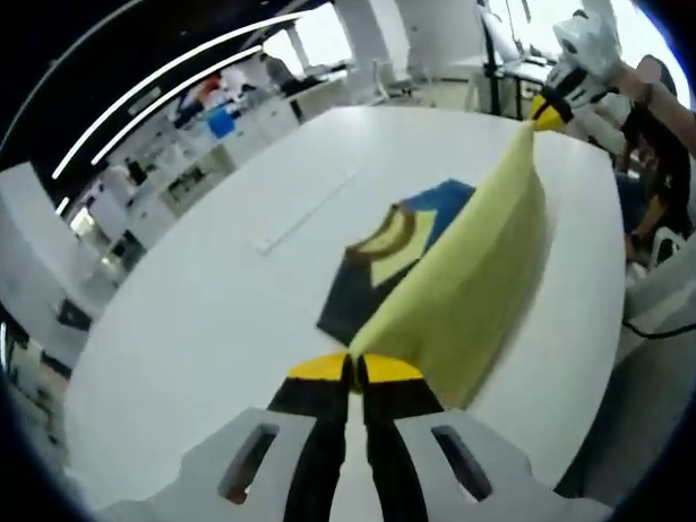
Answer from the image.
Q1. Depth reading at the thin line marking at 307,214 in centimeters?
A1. Around 49.0 cm.

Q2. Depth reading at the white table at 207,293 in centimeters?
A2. Around 44.0 cm.

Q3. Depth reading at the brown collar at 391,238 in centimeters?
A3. Around 36.7 cm.

